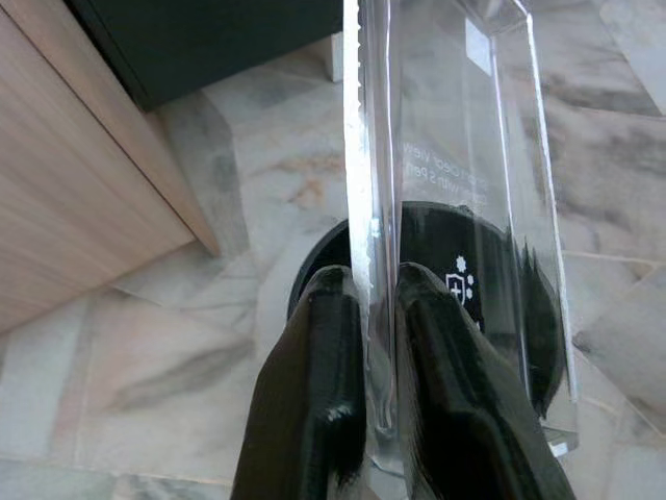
how far away is pixel (63, 245) from the camera in this shot
Around 520 mm.

I'd like to know how much farther pixel (258, 211) is than pixel (356, 215) from where the camera is.
About 695 mm.

Pixel (618, 194) — depth?
Approximately 811 mm.

Is pixel (398, 197) in front of pixel (365, 288), as seen from the camera?
No.

Depth estimate for pixel (351, 24), please.
Maybe 101 mm.

